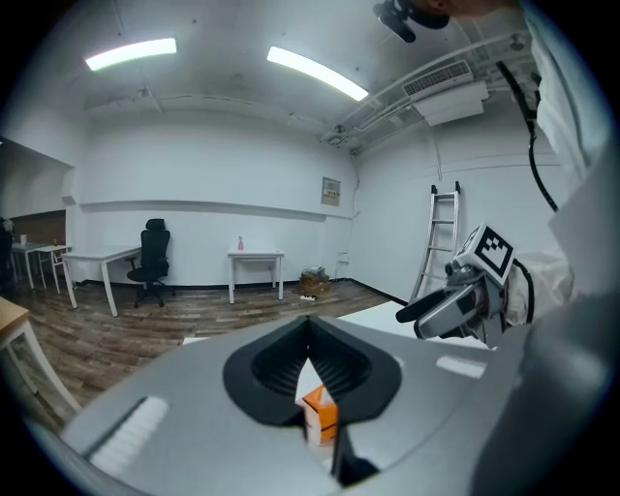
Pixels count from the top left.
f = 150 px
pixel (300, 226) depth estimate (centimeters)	243.8
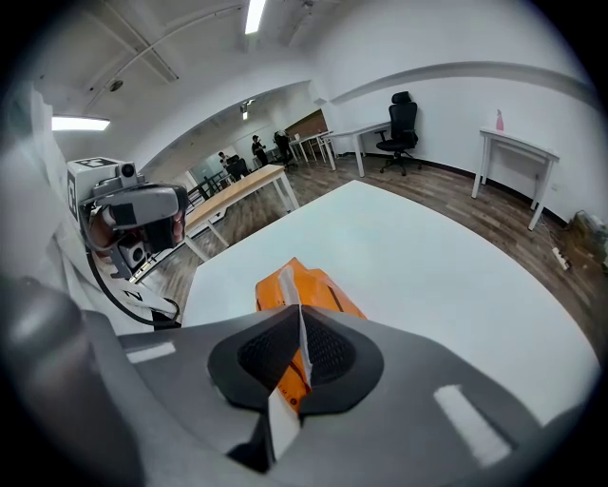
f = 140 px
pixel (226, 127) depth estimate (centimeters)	422.5
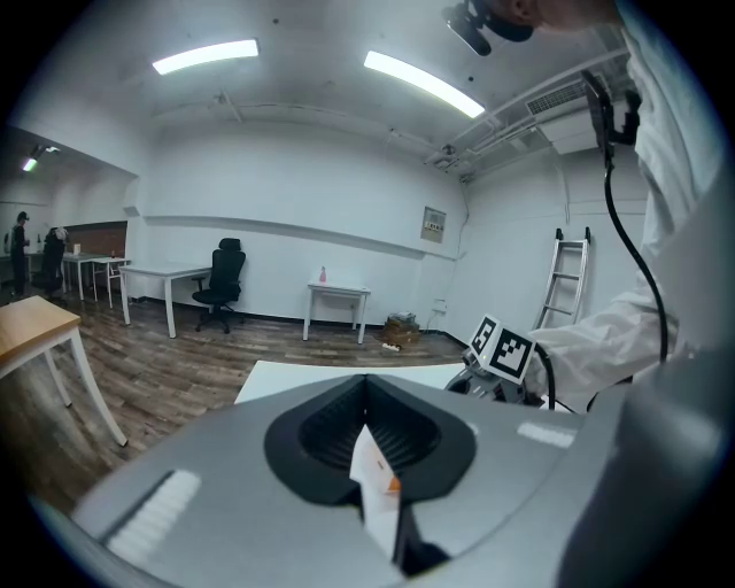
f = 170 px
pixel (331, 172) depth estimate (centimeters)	192.4
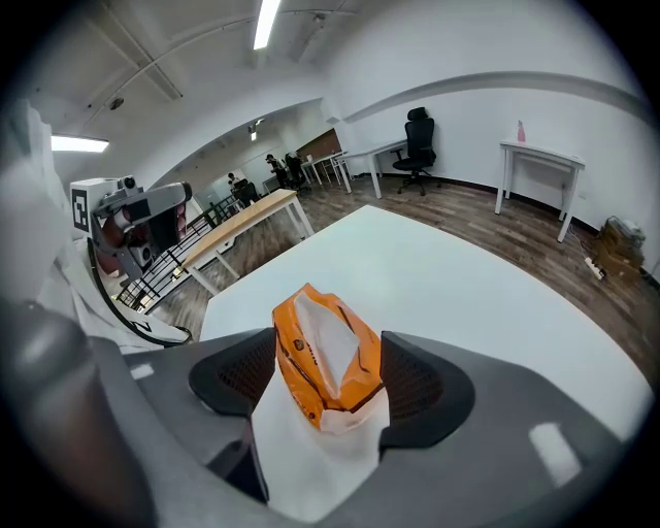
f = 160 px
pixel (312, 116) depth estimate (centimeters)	308.7
